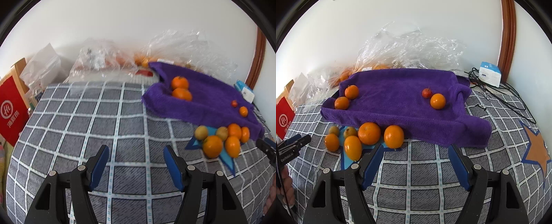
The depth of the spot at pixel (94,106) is eighteen centimetres.
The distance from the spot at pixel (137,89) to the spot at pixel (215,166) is twenty-one centimetres.
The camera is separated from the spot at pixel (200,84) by twenty-eight centimetres.
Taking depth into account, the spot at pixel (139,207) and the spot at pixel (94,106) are seventeen centimetres apart.
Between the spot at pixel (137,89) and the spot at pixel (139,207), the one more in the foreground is the spot at pixel (139,207).
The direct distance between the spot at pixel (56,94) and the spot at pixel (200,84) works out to forty-one centimetres.
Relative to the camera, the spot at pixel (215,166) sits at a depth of eleven centimetres.
